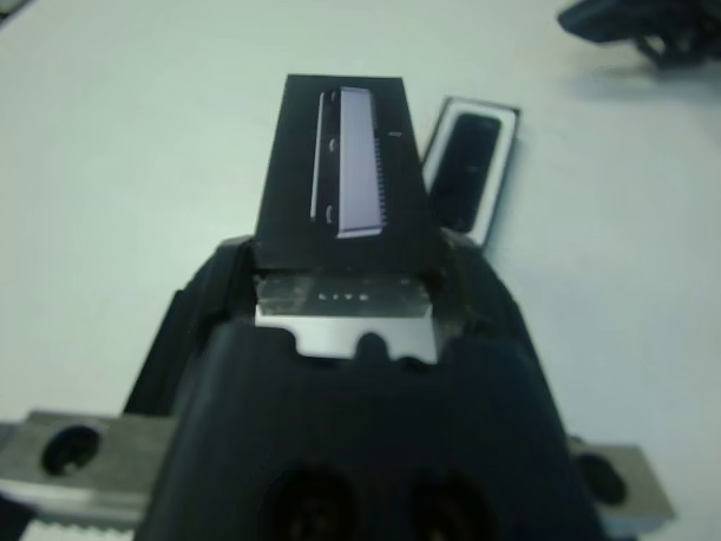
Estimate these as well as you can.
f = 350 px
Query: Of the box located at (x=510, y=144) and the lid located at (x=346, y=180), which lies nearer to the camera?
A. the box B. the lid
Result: B
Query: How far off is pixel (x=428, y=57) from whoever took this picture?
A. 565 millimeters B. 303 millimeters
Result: B
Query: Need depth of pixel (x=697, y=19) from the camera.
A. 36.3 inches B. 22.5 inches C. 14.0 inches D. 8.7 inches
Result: D
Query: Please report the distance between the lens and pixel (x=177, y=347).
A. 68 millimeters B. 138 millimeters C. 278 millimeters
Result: A
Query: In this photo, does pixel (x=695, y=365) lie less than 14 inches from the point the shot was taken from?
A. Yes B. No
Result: A
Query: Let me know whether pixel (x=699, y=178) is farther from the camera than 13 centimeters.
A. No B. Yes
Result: B
